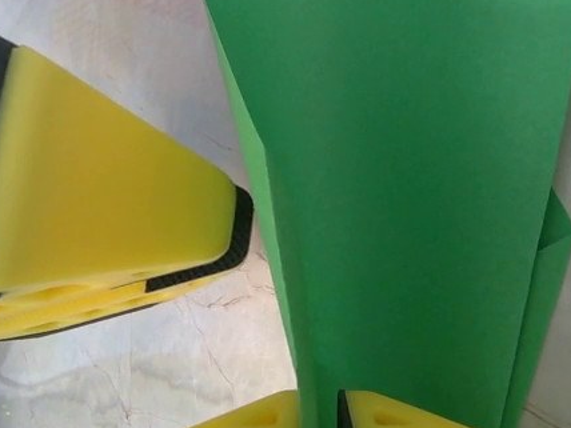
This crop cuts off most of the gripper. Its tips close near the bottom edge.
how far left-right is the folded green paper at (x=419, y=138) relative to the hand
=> My estimate is 1.8 centimeters to the right.
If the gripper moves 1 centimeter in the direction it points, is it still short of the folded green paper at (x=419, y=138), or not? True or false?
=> true
